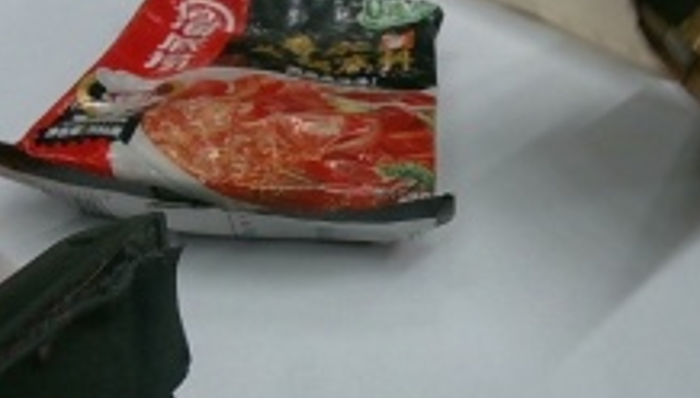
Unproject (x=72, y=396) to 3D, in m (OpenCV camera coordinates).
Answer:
(-0.026, 0.019, 0.069)

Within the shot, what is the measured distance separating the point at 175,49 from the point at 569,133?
189mm

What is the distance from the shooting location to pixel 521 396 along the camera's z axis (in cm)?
20.7

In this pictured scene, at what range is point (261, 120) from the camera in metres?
0.252

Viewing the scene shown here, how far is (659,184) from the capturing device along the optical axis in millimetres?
305

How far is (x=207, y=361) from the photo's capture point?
21.3 cm

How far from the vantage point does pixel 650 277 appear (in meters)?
0.254

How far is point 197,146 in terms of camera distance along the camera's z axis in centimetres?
24.0

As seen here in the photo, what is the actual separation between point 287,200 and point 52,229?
0.087m

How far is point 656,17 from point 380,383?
0.149m

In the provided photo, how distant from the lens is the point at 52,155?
9.20 inches

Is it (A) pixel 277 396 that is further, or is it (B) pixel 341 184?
(B) pixel 341 184

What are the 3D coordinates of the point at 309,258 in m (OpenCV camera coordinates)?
(-0.013, 0.021, 0.253)

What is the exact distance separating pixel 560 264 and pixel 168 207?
0.141m

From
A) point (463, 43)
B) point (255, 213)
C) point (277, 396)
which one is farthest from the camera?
point (463, 43)

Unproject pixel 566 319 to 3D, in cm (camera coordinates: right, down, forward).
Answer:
(7.6, 4.2, 23.4)

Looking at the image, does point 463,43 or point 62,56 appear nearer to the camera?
point 62,56

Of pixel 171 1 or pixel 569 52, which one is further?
pixel 569 52

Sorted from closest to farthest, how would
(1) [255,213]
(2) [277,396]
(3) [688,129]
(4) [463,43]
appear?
(2) [277,396]
(1) [255,213]
(3) [688,129]
(4) [463,43]

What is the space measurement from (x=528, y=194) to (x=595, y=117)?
8.9cm

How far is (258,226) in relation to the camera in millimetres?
238

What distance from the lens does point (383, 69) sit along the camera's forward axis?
1.074 feet

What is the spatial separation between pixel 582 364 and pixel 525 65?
0.729ft
